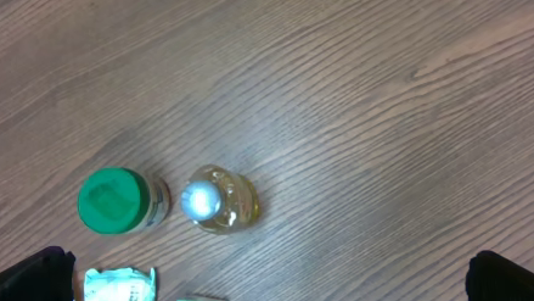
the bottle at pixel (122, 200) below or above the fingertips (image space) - above
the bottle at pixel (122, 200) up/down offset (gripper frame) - 6.1 in down
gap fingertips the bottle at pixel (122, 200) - 13.1 in
